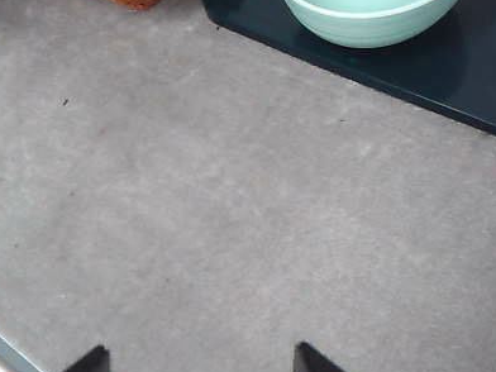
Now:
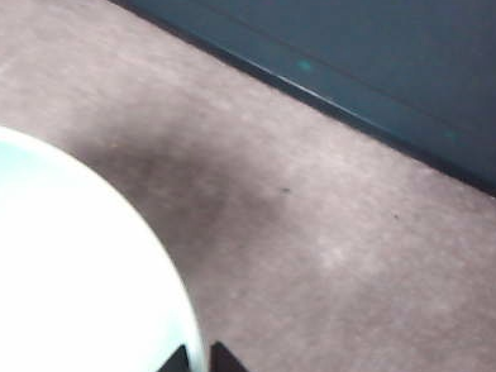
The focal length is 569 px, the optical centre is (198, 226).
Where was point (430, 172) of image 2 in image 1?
[418, 109]
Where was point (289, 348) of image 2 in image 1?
[340, 192]
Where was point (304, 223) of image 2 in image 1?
[350, 134]
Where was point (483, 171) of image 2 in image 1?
[444, 104]
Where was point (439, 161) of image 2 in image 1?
[421, 101]
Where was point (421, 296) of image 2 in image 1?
[412, 166]
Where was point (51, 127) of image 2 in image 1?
[219, 96]
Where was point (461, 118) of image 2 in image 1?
[433, 82]
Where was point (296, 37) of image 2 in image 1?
[349, 49]
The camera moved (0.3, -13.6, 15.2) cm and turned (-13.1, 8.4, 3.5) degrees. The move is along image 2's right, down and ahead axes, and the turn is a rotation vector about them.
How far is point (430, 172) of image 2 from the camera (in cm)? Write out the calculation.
Match in image 1: (418, 109)
Lens distortion: small
Corrected for the turn = (418, 109) rotated by (13.1, -8.4, -3.5) degrees = (328, -39)
Shift in y = -39 − 172 = -211 px
Pixels from centre = -39 − 226 = -265 px
Depth = (focal length × move down − pixels from centre × move ahead) / shift = (569 × (-13.6) − (-265) × 15.2) / (-211) = (-7738.4 − (-4028)) / (-211) = -3710.4 / (-211) = 17.6 cm
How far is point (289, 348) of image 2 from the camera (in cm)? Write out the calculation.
Match in image 1: (340, 192)
Lens distortion: small
Corrected for the turn = (340, 192) rotated by (13.1, -8.4, -3.5) degrees = (251, 53)
Shift in y = 53 − 348 = -295 px
Pixels from centre = 53 − 226 = -173 px
Depth = (focal length × move down − pixels from centre × move ahead) / shift = (569 × (-13.6) − (-173) × 15.2) / (-295) = (-7738.4 − (-2629.6)) / (-295) = -5108.8 / (-295) = 17.3 cm
